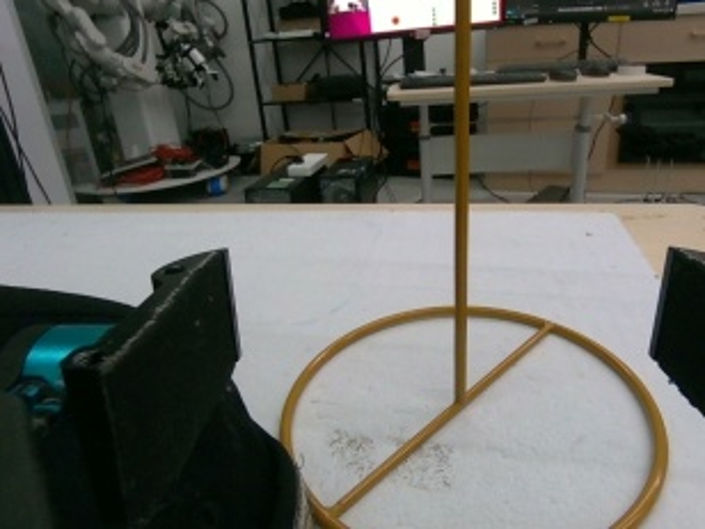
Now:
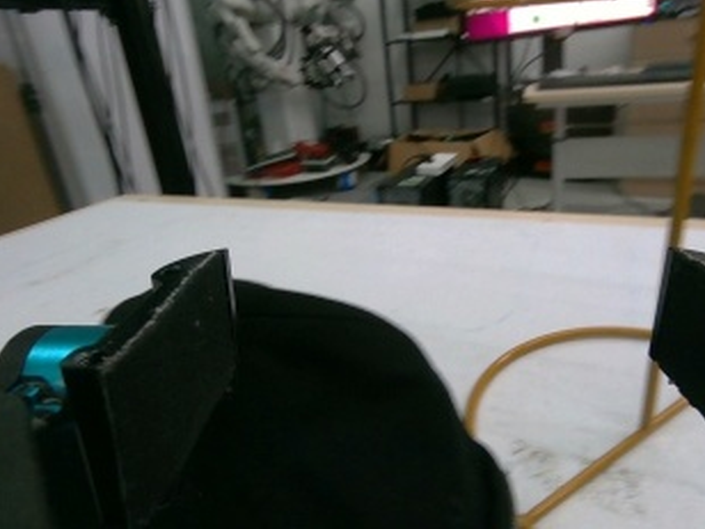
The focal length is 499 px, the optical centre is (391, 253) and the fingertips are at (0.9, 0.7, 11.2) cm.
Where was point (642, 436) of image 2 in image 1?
[456, 410]
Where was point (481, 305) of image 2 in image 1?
[316, 297]
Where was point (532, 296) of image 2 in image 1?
[368, 284]
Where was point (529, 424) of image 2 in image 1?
[350, 412]
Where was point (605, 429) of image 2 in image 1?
[423, 408]
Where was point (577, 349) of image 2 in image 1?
[406, 331]
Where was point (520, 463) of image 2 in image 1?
[336, 454]
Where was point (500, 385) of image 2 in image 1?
[324, 376]
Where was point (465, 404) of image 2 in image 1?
[285, 400]
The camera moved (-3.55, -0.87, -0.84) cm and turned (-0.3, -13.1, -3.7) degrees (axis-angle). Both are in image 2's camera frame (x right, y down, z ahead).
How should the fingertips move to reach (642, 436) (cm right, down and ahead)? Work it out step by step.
Same point in image 1: (456, 410)
Lens distortion: small
Corrected for the turn = (456, 410) rotated by (0.3, 13.1, 3.7) degrees = (566, 424)
Parallax in x = 566 - 642 = -76 px
Pixels from centre = 566 - 391 = 175 px
Depth = (focal length * move right - pixels from centre * move ahead) / parallax = (499 * (-3.55) - 175 * (-0.84)) / (-76) = (-1771.45 - (-147)) / (-76) = -1624.45 / (-76) = 21.4 cm
Right of the camera = (x - centre x) * depth / focal length = (642 - 391) * 21.4 / 499 = 10.8 cm
Down from the camera = (y - centre y) * depth / focal length = (436 - 253) * 21.4 / 499 = 7.8 cm
From the fingertips = (right, down, depth) - fingertips = (10.8, 7.8, 21.4) - (0.9, 0.7, 11.2) = (9.9, 7.1, 10.2) cm
Between the fingers? no
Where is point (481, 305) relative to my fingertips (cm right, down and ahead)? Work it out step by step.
Same point in image 1: (316, 297)
Lens distortion: small
Corrected for the turn = (316, 297) rotated by (0.3, 13.1, 3.7) degrees = (428, 293)
Parallax in x = 428 - 481 = -53 px
Pixels from centre = 428 - 391 = 37 px
Depth = (focal length * move right - pixels from centre * move ahead) / parallax = (499 * (-3.55) - 37 * (-0.84)) / (-53) = (-1771.45 - (-31.08)) / (-53) = -1740.37 / (-53) = 32.8 cm
Right of the camera = (x - centre x) * depth / focal length = (481 - 391) * 32.8 / 499 = 5.9 cm
Down from the camera = (y - centre y) * depth / focal length = (305 - 253) * 32.8 / 499 = 3.4 cm
From the fingertips = (right, down, depth) - fingertips = (5.9, 3.4, 32.8) - (0.9, 0.7, 11.2) = (5.0, 2.7, 21.6) cm
Between the fingers? no
